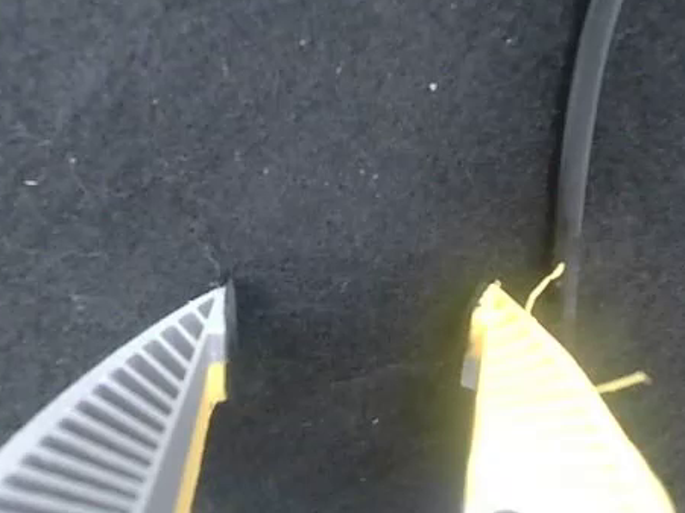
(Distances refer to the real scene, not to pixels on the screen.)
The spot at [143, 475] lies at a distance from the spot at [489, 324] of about 59 mm.
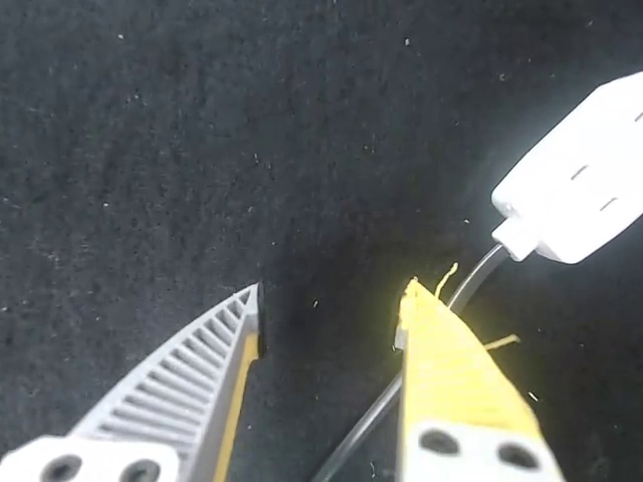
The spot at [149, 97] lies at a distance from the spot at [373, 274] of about 86 mm.
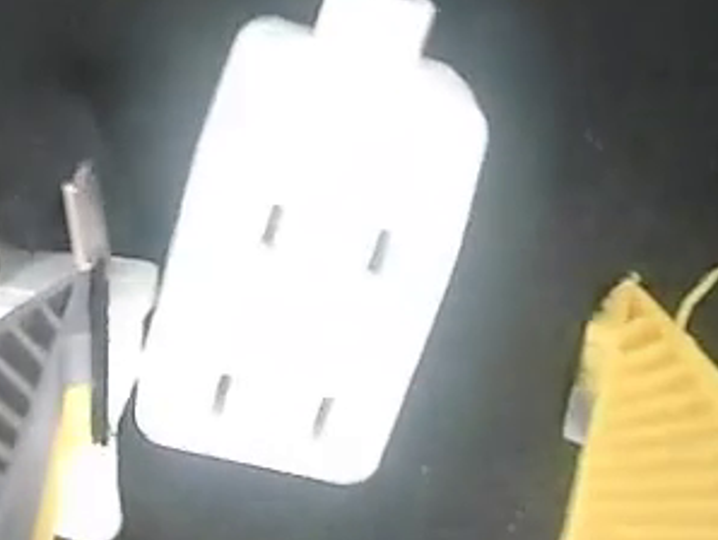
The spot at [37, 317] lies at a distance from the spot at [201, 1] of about 41 mm.
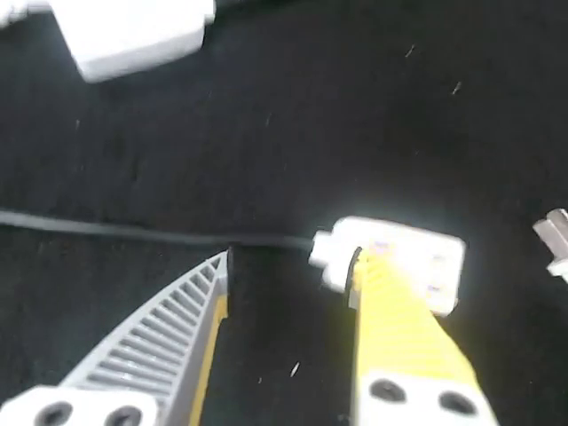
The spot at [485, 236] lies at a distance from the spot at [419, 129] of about 59 mm.
